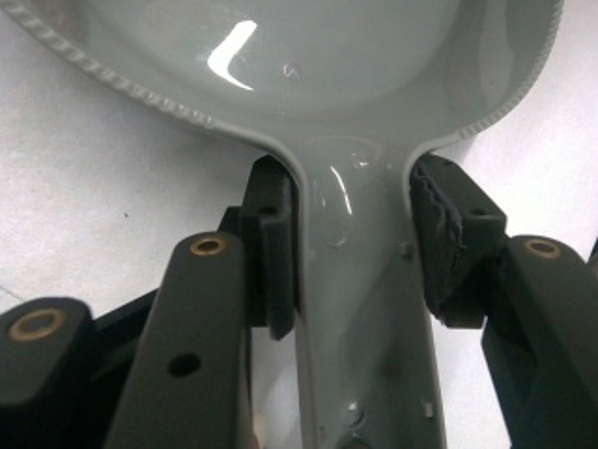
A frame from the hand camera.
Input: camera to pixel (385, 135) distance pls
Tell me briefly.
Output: The depth is 104 millimeters.
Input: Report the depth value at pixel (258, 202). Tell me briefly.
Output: Roughly 83 millimeters from the viewpoint.
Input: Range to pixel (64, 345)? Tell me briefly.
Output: 55 millimeters or so.
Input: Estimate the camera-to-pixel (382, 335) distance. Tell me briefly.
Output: Roughly 83 millimeters from the viewpoint.
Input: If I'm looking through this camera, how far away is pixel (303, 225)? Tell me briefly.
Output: The camera is 89 millimeters from pixel (303, 225).
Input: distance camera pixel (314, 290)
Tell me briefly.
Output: The depth is 86 millimeters.
